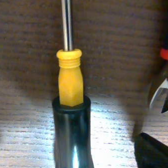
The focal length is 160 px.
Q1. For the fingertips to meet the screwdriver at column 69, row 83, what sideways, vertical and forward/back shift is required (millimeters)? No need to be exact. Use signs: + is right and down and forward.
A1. 3, -41, -6

